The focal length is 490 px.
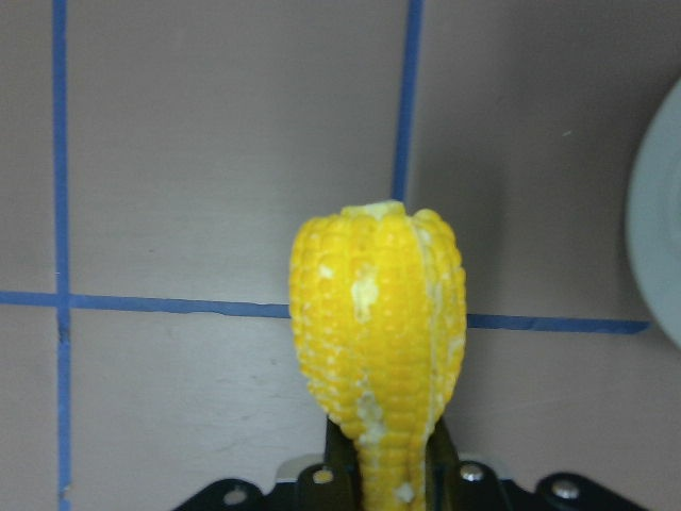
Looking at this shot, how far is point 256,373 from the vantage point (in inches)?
14.36

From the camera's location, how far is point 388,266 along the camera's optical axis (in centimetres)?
12.9

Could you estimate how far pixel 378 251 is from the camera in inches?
5.13

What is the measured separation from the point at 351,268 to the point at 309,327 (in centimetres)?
2.1

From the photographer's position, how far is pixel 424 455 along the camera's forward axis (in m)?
0.138

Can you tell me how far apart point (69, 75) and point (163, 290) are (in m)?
0.165

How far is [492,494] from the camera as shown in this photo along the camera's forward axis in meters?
0.118

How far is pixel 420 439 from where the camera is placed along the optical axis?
0.443 ft

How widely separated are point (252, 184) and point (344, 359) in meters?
0.245

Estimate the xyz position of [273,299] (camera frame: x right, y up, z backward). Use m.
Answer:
(-0.051, -0.031, -0.360)

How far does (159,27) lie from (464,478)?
1.133 feet

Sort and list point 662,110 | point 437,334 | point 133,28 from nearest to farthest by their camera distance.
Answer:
point 437,334 < point 662,110 < point 133,28

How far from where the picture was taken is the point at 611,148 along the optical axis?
1.101ft

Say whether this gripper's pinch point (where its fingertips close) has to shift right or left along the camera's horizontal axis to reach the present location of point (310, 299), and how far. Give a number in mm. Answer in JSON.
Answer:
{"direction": "left", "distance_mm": 21}

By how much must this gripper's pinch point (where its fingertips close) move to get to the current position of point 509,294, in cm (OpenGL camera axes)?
(10.6, 3.1, -19.4)

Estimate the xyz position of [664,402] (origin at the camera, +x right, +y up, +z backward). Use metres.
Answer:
(0.237, -0.107, -0.363)

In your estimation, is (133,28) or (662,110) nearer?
(662,110)

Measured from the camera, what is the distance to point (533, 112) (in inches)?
13.39

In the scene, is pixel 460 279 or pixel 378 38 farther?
pixel 378 38

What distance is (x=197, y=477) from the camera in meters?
0.377

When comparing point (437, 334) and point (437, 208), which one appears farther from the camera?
point (437, 208)

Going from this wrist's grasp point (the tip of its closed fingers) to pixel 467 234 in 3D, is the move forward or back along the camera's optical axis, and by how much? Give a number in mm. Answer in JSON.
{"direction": "forward", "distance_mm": 192}

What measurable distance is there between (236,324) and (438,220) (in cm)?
24.6

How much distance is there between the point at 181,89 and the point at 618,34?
0.299 meters

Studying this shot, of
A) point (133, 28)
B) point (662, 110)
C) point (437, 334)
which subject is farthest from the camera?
point (133, 28)

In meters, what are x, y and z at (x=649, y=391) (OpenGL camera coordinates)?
(0.225, -0.098, -0.362)

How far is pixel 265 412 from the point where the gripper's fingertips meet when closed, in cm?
22.7
